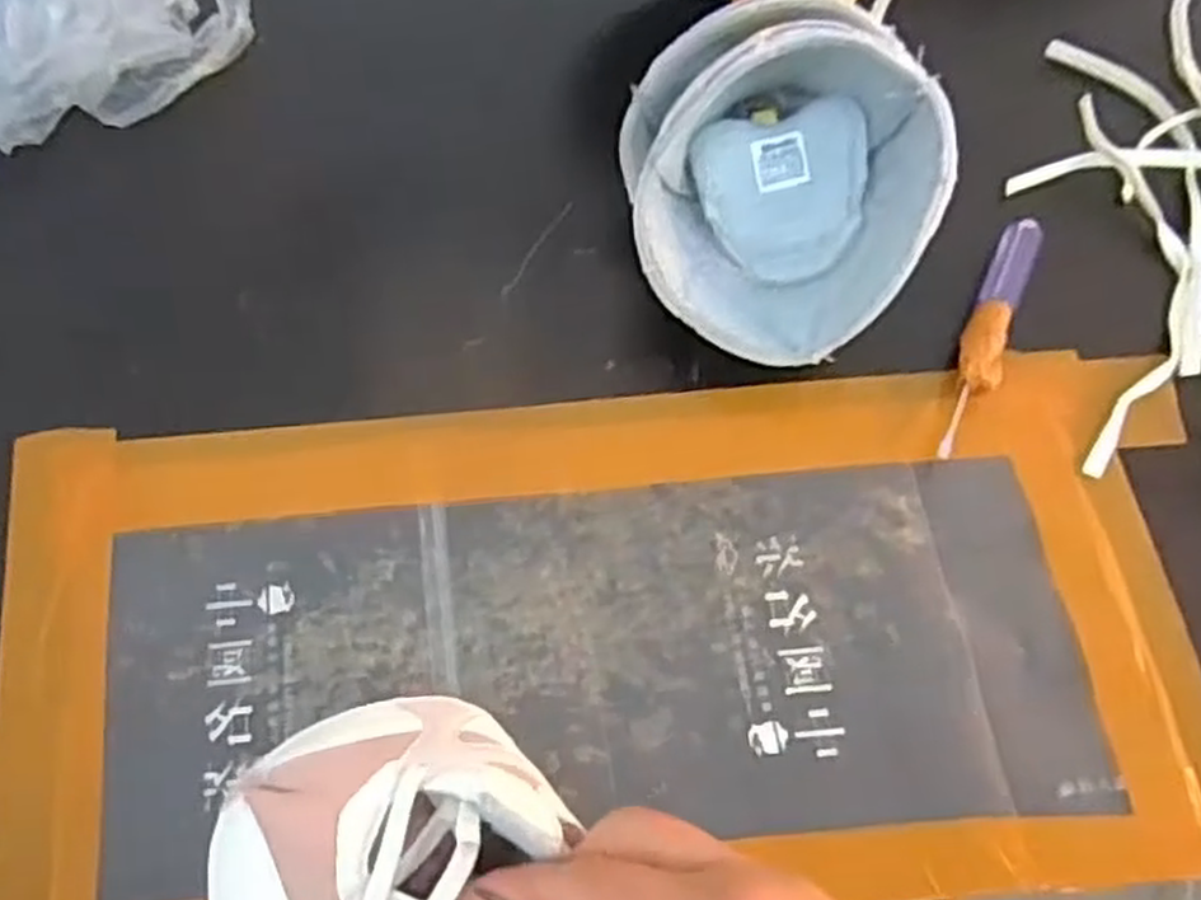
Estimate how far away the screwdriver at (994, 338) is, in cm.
40.7
